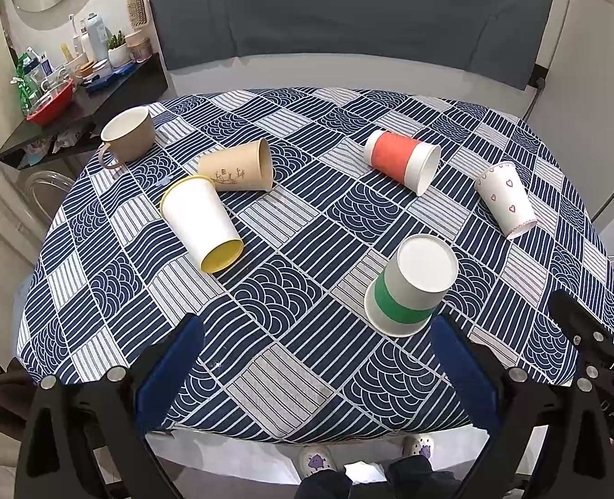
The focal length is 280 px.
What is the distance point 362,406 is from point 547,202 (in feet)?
1.503

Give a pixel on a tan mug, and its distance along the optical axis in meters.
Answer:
(128,136), 0.358 meters

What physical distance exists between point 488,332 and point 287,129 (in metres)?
0.419

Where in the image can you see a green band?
(402,311)

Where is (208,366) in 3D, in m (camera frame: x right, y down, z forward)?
(-0.097, 0.115, 0.246)

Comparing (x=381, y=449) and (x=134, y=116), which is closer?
(x=134, y=116)

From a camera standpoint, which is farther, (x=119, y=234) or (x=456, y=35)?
(x=456, y=35)

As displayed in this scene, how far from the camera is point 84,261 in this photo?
0.305 m

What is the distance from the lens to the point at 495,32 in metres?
0.472

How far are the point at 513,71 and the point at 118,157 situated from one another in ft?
3.502

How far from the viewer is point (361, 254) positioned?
1.019 feet

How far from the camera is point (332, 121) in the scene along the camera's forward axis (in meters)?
0.447

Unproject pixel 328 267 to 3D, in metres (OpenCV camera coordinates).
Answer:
(0.023, 0.020, 0.302)

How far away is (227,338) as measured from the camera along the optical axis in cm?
25.9

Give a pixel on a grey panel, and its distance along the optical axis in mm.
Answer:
(343, 9), 510 mm

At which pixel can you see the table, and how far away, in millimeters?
(298, 377), 240 millimeters

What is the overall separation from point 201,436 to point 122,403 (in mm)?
1020

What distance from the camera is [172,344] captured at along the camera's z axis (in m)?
0.086

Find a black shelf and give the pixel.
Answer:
[85,108]

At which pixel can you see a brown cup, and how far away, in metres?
(237, 166), 0.315 metres

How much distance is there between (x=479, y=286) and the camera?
28.5 cm

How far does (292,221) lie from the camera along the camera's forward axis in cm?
33.6

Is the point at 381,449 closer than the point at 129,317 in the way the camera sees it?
No
